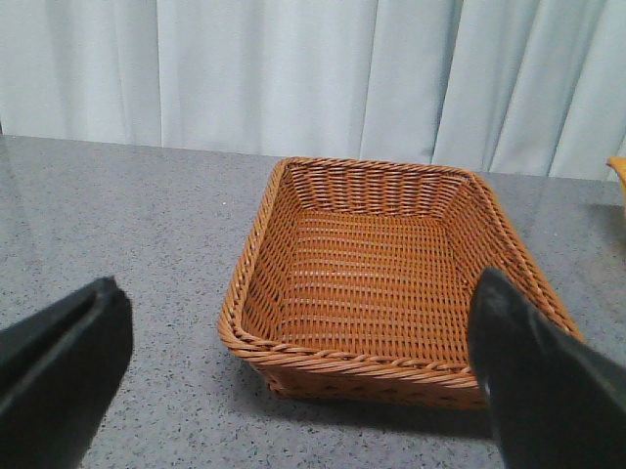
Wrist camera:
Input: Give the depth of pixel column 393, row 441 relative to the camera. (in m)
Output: It's about 0.318 m away.
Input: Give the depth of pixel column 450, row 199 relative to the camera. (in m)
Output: It's about 0.570 m away.
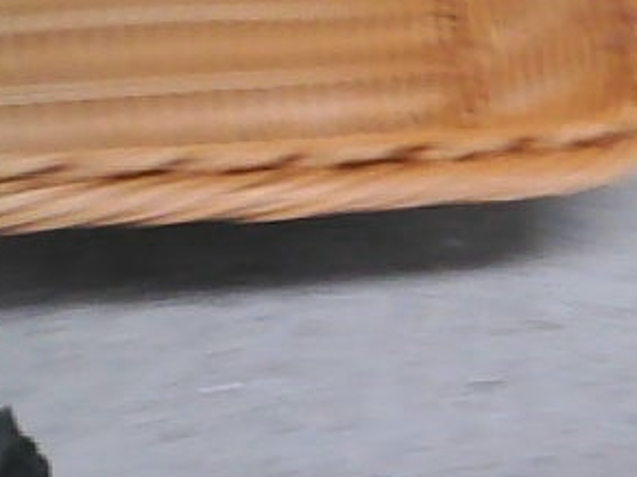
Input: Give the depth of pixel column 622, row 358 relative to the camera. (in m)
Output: It's about 0.266 m away.
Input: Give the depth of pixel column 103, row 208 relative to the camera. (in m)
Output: It's about 0.204 m away.
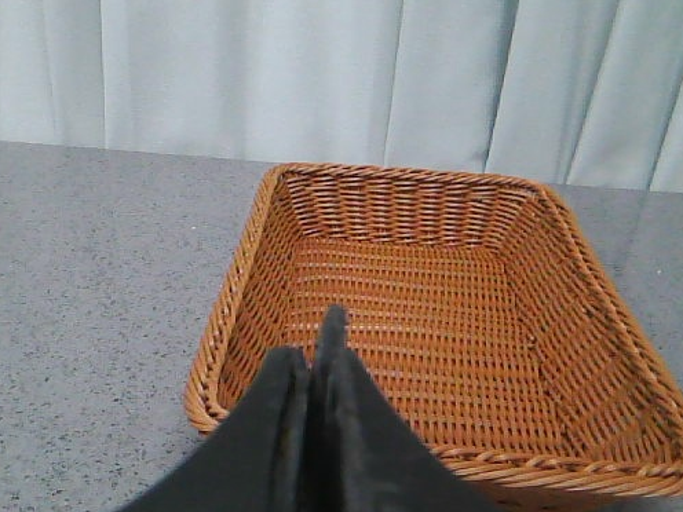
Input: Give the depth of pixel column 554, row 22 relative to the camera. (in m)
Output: It's about 0.689 m away.
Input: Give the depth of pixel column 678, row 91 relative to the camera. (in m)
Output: It's about 0.747 m away.
